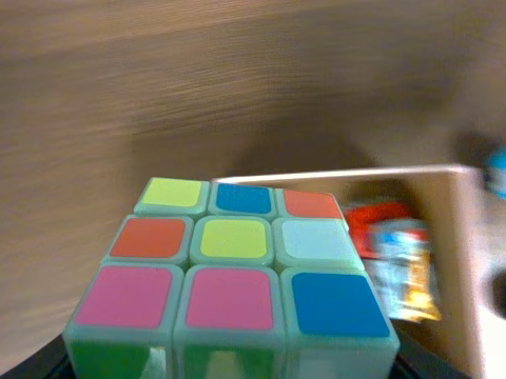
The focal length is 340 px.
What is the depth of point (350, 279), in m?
0.070
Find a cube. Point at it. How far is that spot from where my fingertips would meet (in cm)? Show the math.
Where the fingertips would meet: at (230, 311), depth ≈ 9.5 cm
Cube: at (229, 326), depth ≈ 5.8 cm
Ahead = object depth − fingertip depth = 5.8 − 9.5 = -3.7 cm
Right of the fingertips ≈ 0.0 cm
Down from the fingertips ≈ -1.0 cm
Distance = √(ahead² + right² + down²) = √((-3.7)² + 0.0² + (-1.0)²) = 3.8 cm
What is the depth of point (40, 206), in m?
0.325
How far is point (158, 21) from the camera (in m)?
0.341
